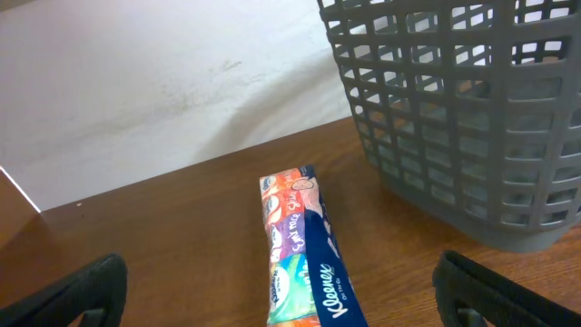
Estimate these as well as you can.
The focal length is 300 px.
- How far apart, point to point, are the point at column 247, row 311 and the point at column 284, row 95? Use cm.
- It comes to 41.6 cm.
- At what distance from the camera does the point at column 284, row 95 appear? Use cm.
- It's about 59.5 cm away.
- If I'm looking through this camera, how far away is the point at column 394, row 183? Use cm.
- 36.5 cm from the camera.
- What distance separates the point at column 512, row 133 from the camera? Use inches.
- 7.5 in, roughly.
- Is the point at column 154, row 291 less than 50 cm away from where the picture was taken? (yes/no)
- yes
